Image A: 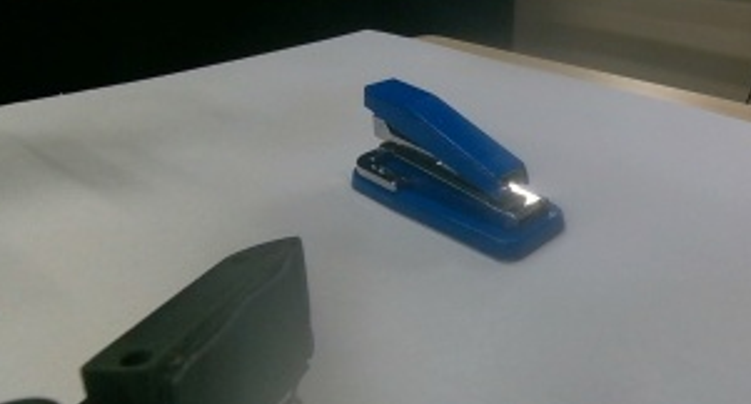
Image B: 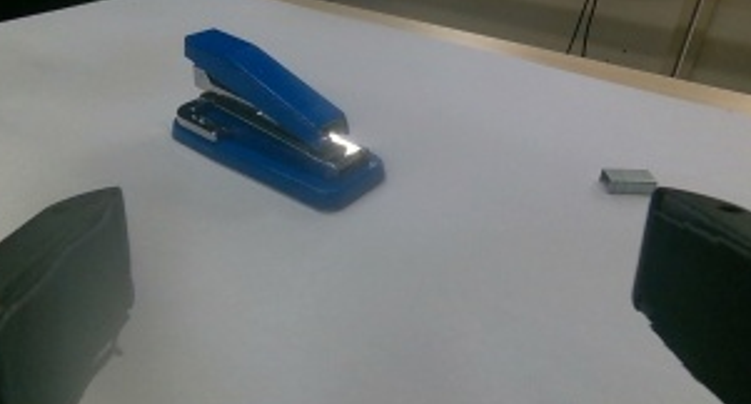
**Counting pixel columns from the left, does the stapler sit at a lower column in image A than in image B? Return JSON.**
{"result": "no"}

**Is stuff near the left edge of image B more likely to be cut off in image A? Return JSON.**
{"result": "no"}

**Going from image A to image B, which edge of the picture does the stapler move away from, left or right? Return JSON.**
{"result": "right"}

